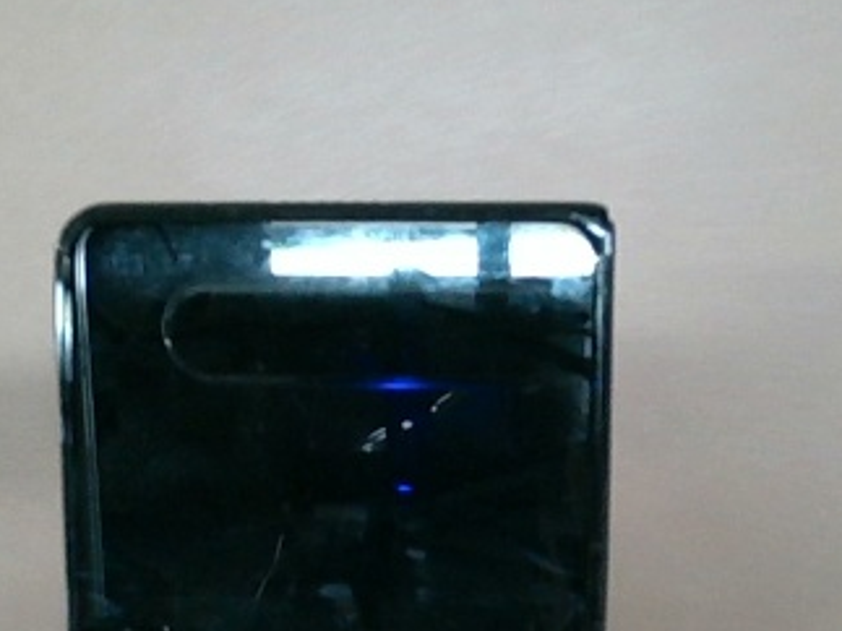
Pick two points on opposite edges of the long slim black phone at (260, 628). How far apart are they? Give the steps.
Real size ~ 7.0 cm
Endpoints: (71, 628), (600, 628)
Apparent size = 600 - 71 = 529 px
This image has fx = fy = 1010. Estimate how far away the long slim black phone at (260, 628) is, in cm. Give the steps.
Depth = focal length * real size / apparent size = 1010 * 7.0 / 529 = 13.4 cm
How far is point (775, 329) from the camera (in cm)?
24.3
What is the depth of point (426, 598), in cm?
13.2
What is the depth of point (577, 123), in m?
0.233
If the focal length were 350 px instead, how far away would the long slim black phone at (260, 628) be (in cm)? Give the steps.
Depth = focal length * real size / apparent size = 350 * 7.0 / 529 = 4.6 cm
